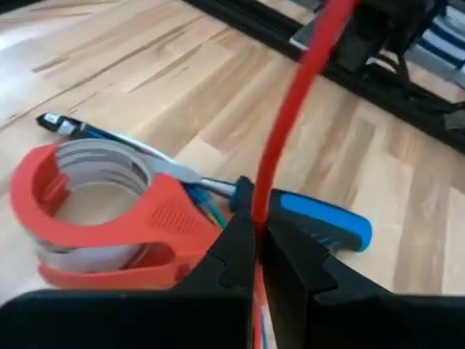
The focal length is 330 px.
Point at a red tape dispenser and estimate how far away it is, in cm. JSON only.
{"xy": [131, 253], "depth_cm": 19.4}
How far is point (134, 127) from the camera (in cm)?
31.7
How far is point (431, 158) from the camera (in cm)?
40.5
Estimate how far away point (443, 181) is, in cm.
38.4
